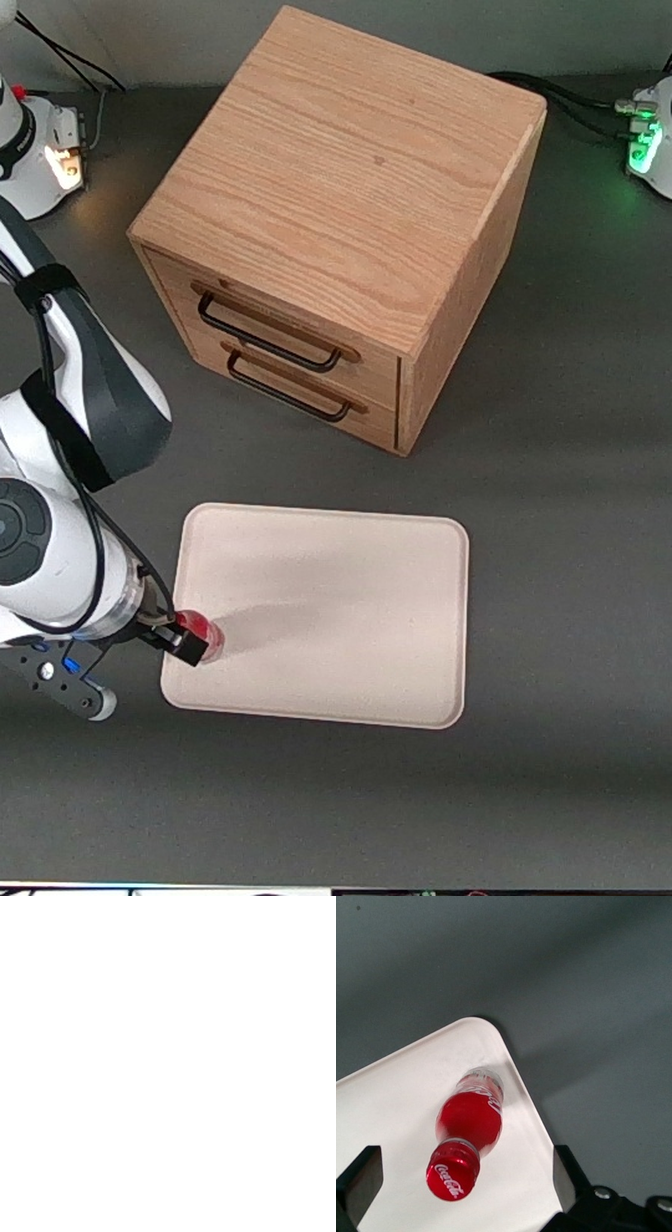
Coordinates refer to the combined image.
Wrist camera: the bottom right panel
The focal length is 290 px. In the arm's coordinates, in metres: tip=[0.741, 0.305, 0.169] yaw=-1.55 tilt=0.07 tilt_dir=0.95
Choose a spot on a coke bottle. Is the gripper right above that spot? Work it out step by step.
Coke bottle: pixel (470, 1130)
Spot straight below the gripper: (465, 1147)
Offset right in the image ≈ 0.000 m
Offset up in the image ≈ -0.003 m
Image right, in the arm's axes = (cos(yaw), sin(yaw)) = (cos(-1.55), sin(-1.55)) = (0.021, -1.000)
Image up, in the arm's axes = (-sin(yaw), cos(yaw)) = (1.000, 0.021)
Move = offset right · image right + offset up · image up = 0.000 · (0.021, -1.000) + (-0.003) · (1.000, 0.021) = (-0.003, 0.000) m
New position = tip + move = (0.741, 0.305) + (-0.003, 0.000) = (0.738, 0.305) m
Length of the move = √((-0.003)² + 0.000²) = 0.003 m
Lined up (within 0.02 m)? 0.003 < 0.02, so yes
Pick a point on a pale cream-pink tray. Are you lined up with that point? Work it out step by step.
Pale cream-pink tray: pixel (351, 1126)
Spot straight below the gripper: (465, 1147)
Offset right in the image ≈ -0.157 m
Offset up in the image ≈ -0.049 m, ignoring height (the point only appears above the landing spot because of the viewpoint)
Image right, in the arm's axes = (cos(yaw), sin(yaw)) = (cos(-1.55), sin(-1.55)) = (0.021, -1.000)
Image up, in the arm's axes = (-sin(yaw), cos(yaw)) = (1.000, 0.021)
Move = offset right · image right + offset up · image up = -0.157 · (0.021, -1.000) + (-0.049) · (1.000, 0.021) = (-0.052, 0.156) m
New position = tip + move = (0.741, 0.305) + (-0.052, 0.156) = (0.689, 0.461) m
Length of the move = √((-0.052)² + 0.156²) = 0.164 m
Lined up (within 0.02 m)? 0.164 ≥ 0.02, so no
